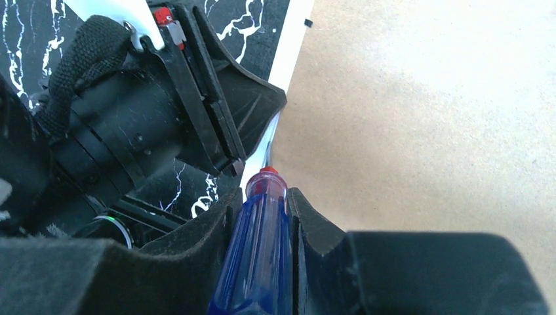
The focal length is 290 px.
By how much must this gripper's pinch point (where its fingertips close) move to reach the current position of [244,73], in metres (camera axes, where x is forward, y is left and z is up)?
(0.039, 0.014, 0.075)

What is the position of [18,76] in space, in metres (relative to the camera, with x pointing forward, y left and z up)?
(0.335, 0.310, 0.100)

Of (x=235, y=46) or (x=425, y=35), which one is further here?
(x=235, y=46)

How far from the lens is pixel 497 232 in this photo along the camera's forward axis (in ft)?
0.73

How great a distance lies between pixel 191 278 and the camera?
0.06 meters

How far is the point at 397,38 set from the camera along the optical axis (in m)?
0.21

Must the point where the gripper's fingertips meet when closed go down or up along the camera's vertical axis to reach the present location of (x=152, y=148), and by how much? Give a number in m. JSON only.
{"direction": "up", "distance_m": 0.024}

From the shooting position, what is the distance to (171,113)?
148 mm

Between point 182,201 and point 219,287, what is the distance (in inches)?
9.22

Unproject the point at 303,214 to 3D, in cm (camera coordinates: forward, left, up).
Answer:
(10.3, -0.9, -1.9)

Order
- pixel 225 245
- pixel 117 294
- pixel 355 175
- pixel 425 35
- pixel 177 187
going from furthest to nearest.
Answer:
1. pixel 177 187
2. pixel 355 175
3. pixel 425 35
4. pixel 225 245
5. pixel 117 294

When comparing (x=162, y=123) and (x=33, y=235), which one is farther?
(x=162, y=123)

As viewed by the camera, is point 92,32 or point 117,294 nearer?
point 117,294

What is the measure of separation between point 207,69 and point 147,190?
0.22 meters

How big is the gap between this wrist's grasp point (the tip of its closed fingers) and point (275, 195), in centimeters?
1.9

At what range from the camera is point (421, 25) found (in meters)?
0.21

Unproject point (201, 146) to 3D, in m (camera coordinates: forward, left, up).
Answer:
(0.159, 0.043, 0.008)

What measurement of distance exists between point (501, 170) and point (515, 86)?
2.41 inches

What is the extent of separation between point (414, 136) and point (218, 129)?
0.15 metres

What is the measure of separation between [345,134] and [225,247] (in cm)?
16.4

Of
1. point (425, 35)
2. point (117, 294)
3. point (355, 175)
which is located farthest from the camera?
point (355, 175)

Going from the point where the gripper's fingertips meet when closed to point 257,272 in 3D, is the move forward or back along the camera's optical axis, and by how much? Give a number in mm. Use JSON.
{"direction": "back", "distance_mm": 51}

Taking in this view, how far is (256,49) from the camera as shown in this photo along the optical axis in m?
0.25

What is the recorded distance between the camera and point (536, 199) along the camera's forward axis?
21.1 centimetres

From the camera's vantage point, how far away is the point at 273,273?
99 mm

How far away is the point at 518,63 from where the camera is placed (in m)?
0.20

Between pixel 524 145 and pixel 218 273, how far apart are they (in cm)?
23.5
